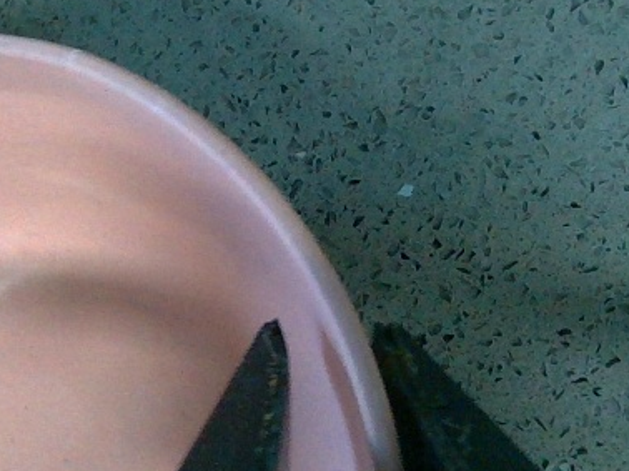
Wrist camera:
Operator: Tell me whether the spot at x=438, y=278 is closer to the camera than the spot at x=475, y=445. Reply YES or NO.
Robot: NO
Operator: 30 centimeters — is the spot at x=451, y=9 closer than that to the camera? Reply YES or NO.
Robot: YES
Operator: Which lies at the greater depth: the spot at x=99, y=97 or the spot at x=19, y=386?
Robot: the spot at x=19, y=386
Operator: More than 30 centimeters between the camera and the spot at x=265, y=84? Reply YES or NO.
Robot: NO
